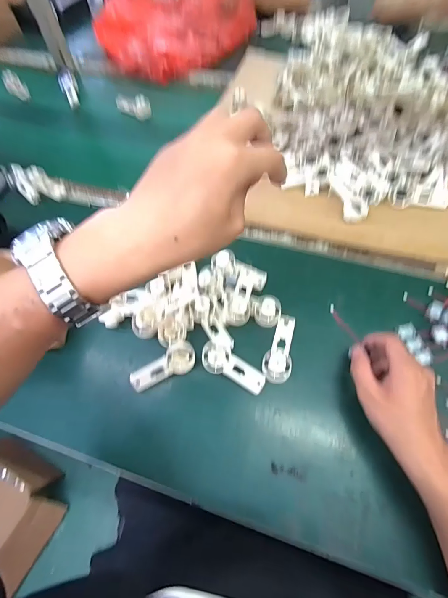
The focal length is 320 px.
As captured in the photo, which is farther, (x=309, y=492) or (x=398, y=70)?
(x=398, y=70)

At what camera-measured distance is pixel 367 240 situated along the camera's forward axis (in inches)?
21.04

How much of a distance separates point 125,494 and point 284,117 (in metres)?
0.810

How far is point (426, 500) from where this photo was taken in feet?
1.083

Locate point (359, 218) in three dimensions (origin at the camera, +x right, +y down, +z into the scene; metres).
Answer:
(0.227, -0.134, 0.540)

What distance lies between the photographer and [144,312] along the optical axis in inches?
18.32

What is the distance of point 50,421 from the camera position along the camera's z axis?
46.3cm

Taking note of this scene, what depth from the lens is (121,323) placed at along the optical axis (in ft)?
1.653

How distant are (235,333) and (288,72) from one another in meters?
0.651

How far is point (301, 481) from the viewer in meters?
0.395

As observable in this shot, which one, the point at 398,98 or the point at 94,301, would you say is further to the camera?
the point at 398,98

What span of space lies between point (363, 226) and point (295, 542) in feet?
1.520

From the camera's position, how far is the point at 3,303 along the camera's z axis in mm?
209

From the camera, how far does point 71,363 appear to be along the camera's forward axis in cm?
49.3

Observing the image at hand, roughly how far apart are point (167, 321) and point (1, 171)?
496 millimetres

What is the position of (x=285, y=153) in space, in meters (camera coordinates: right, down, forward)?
(0.119, -0.280, 0.619)

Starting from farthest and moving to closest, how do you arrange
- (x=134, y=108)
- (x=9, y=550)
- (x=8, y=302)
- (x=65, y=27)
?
(x=65, y=27), (x=9, y=550), (x=134, y=108), (x=8, y=302)

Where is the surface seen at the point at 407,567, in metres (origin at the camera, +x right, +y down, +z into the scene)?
(0.202, 0.296, 0.354)

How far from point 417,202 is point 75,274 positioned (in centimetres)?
56.3

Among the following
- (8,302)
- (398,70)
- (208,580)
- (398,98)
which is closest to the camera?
(8,302)

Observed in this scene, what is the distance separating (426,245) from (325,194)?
19.1cm

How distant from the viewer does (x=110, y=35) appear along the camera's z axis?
871 mm
